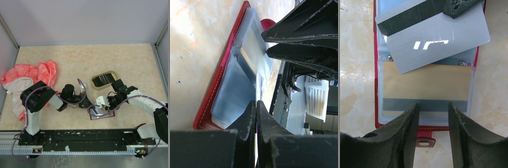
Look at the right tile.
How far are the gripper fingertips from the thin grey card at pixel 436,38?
63 mm

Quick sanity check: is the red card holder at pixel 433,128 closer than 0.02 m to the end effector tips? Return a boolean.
False

